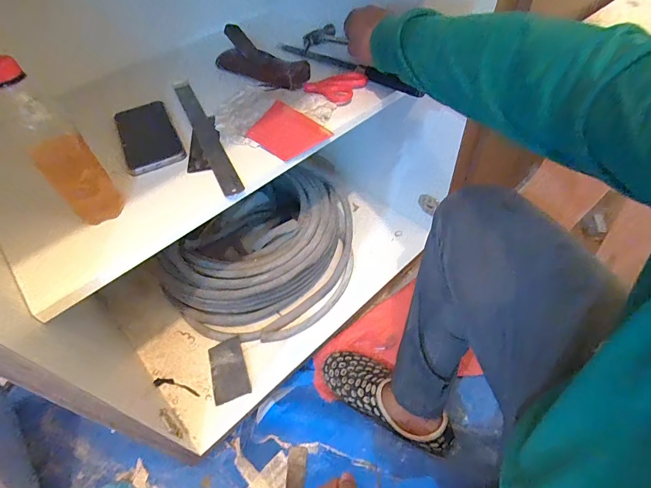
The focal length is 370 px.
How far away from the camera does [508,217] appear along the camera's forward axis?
44.9 cm

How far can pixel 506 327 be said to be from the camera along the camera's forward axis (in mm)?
445

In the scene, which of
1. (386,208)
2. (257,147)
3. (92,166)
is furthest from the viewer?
(386,208)

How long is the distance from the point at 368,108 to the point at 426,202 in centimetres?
31.4

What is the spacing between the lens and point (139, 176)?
1.629 ft

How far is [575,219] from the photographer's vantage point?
2.875 ft

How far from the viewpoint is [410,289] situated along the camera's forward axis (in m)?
0.821

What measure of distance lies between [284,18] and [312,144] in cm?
41.9

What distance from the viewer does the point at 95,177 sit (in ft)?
1.332

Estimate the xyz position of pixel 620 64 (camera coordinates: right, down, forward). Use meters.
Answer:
(0.209, -0.127, 0.258)

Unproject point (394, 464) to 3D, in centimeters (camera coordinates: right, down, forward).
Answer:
(12.6, 40.2, 66.5)

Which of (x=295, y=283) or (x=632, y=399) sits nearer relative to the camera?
(x=632, y=399)

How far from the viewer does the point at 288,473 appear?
26.47 inches

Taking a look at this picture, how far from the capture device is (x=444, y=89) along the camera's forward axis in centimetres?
43.2

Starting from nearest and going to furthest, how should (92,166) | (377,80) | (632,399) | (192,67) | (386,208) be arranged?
(632,399)
(92,166)
(377,80)
(192,67)
(386,208)

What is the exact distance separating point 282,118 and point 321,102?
69 mm

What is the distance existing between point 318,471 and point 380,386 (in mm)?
191

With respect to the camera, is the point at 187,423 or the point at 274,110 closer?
the point at 274,110

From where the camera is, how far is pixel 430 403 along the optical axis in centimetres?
62.2

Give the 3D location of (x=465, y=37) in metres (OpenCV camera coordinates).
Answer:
(0.147, -0.217, 0.385)

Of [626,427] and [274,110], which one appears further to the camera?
[274,110]

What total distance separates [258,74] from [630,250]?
826 millimetres

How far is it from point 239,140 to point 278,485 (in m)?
0.599
